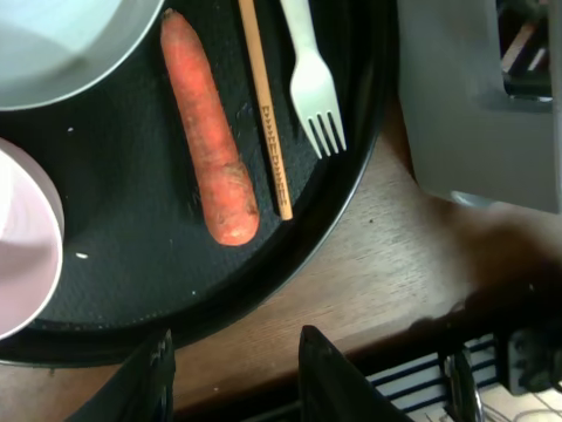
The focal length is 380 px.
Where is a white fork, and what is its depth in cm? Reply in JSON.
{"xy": [315, 81], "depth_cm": 21.5}
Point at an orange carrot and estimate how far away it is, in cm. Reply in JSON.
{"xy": [210, 140], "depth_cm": 20.3}
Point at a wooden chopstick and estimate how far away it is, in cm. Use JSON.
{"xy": [264, 106], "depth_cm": 21.8}
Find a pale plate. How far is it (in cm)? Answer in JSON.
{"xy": [6, 47], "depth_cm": 19.5}
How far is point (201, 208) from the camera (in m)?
0.241
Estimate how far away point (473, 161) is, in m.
0.196
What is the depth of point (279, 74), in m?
0.218
